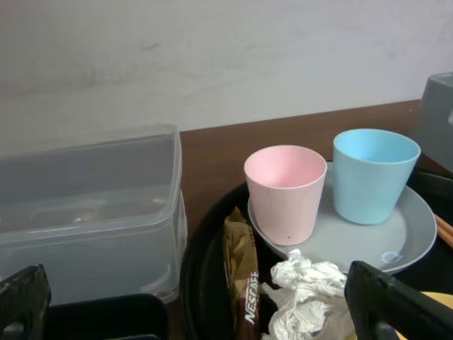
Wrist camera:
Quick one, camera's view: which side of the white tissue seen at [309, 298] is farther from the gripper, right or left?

Right

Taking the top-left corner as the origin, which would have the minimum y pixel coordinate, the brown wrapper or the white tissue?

The brown wrapper

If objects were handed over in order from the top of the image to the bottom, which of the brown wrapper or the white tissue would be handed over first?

The brown wrapper

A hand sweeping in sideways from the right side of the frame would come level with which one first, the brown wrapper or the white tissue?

The white tissue

